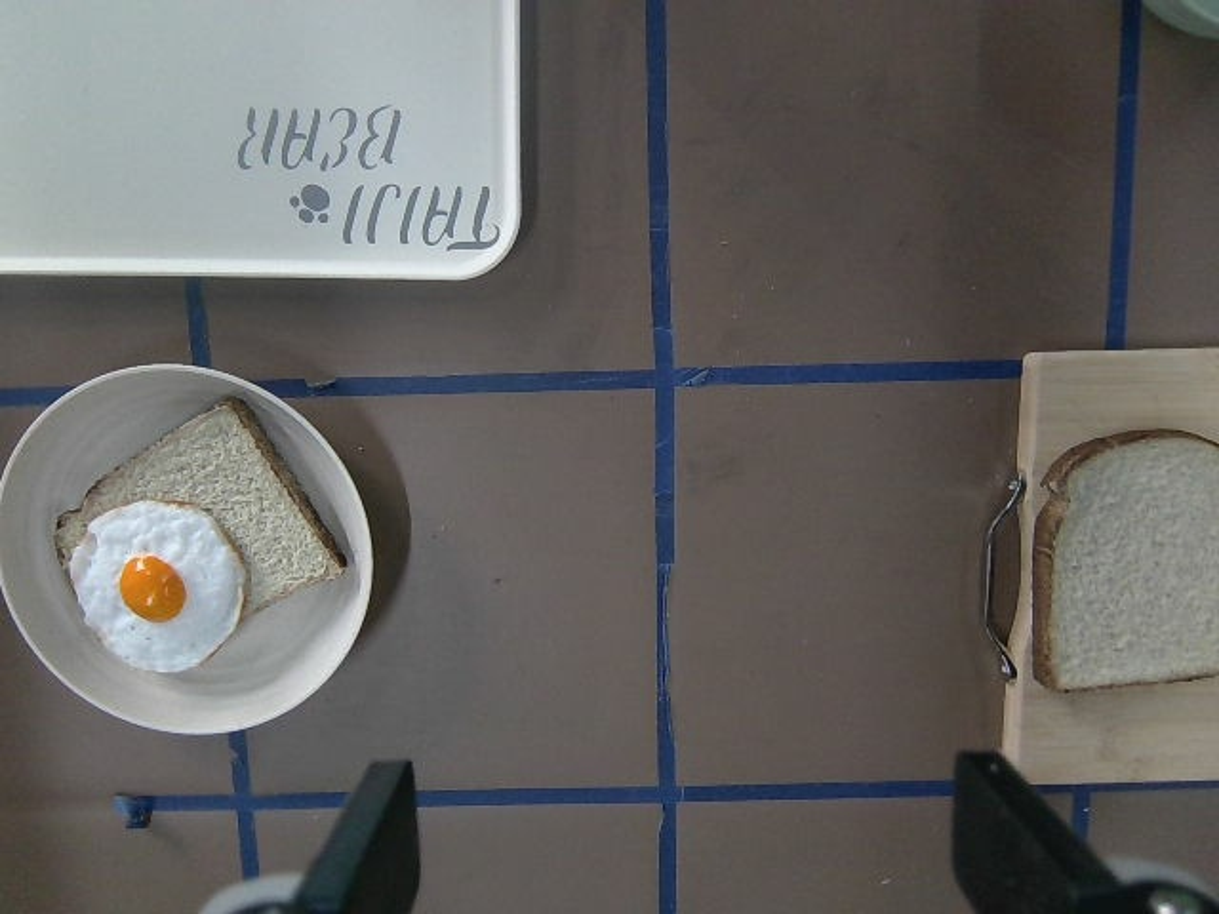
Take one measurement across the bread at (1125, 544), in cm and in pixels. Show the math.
Real size ≈ 13.4 cm
Edge pixels: (1125, 433), (1125, 684)
Size in the image = 684 − 433 = 251 px
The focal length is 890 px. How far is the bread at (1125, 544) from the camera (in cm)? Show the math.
Distance from the camera = focal length × real size ÷ size in the image = 890 × 13.4 ÷ 251 = 47.5 cm
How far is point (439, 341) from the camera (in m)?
0.465
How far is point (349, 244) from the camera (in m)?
0.456
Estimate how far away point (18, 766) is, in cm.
50.9
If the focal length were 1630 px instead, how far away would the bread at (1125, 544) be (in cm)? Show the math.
Distance from the camera = focal length × real size ÷ size in the image = 1630 × 13.4 ÷ 251 = 87.0 cm
